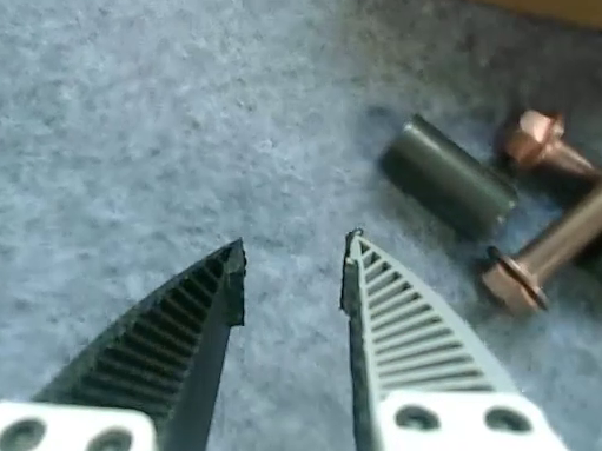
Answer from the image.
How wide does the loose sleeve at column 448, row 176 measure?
1.8 cm
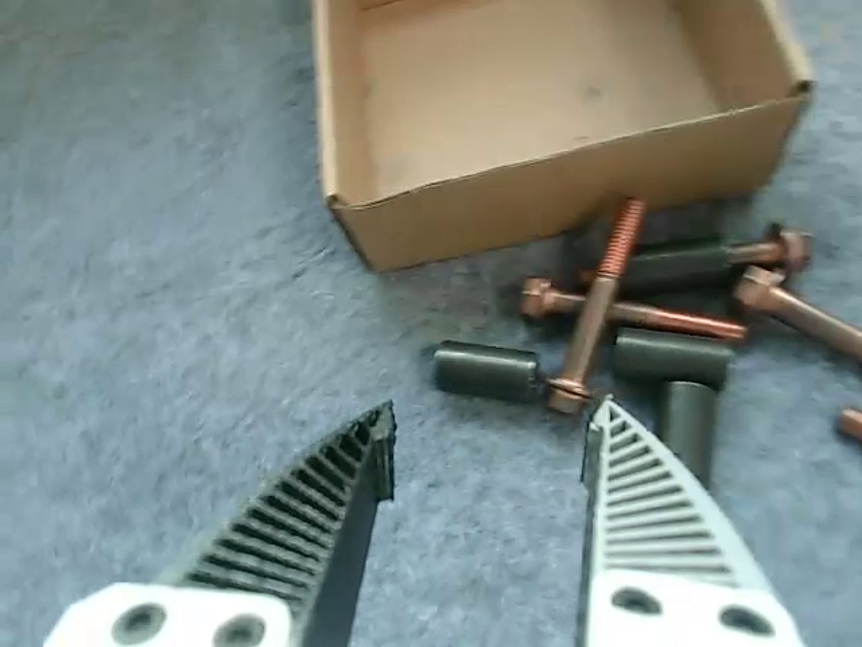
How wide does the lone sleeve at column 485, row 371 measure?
1.8 cm
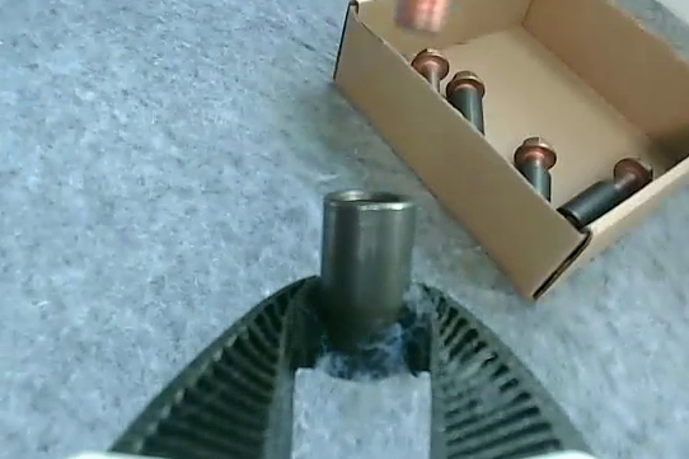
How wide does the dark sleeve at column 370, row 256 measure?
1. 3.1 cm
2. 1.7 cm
2. 1.7 cm
